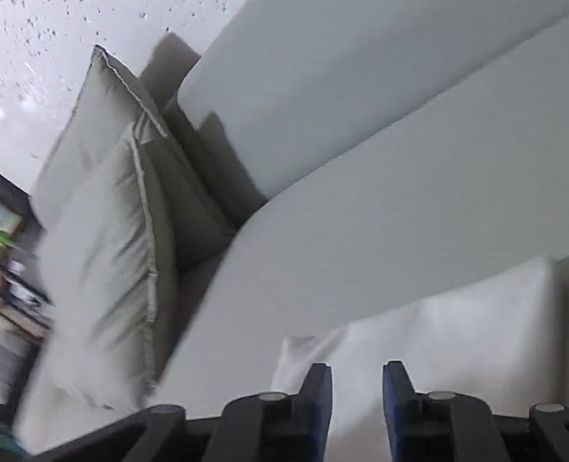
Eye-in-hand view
(1) What's the camera depth reading for the surface at (224, 107) in mm? Use a full sentence.
Solution: The camera depth at the surface at (224, 107) is 796 millimetres.
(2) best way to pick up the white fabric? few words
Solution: Pinch a raised fold, lift gently
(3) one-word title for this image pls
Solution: Sofa
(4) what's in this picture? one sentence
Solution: A black gripper is in front of a white cloth on a tilted view of a light grey sofa, with piped cushions leaning at its left end.
